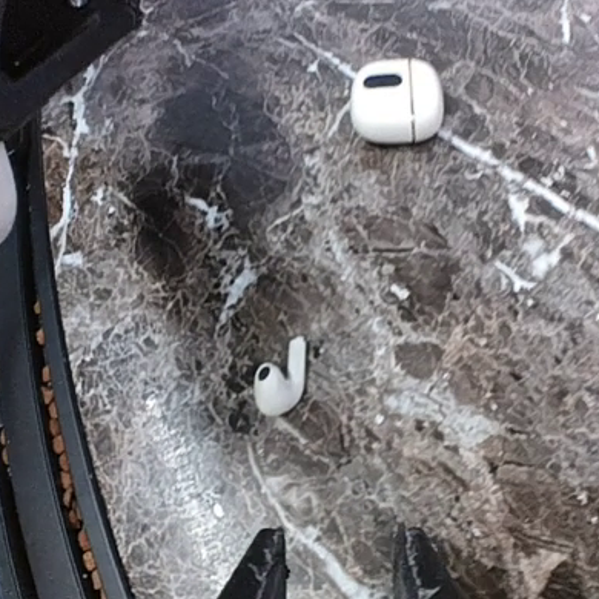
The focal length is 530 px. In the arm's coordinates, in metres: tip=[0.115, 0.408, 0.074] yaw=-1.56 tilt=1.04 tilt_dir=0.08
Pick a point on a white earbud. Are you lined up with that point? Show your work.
White earbud: at (278, 390)
Going straight down, the gripper lands at: (363, 567)
Gap right in the image ≈ -0.026 m
Gap up in the image ≈ 0.058 m
Image right, in the arm's axes = (cos(yaw), sin(yaw)) = (cos(-1.56), sin(-1.56)) = (0.011, -1.000)
Image up, in the arm's axes = (-sin(yaw), cos(yaw)) = (1.000, 0.011)
Move = gap right · image right + gap up · image up = -0.026 · (0.011, -1.000) + 0.058 · (1.000, 0.011) = (0.058, 0.027) m
Goal = tip + move = (0.115, 0.408) + (0.058, 0.027) = (0.173, 0.435) m
Distance to move = √(0.058² + 0.027²) = 0.064 m
Lined up (within 0.02 m)? 0.064 ≥ 0.02, so no
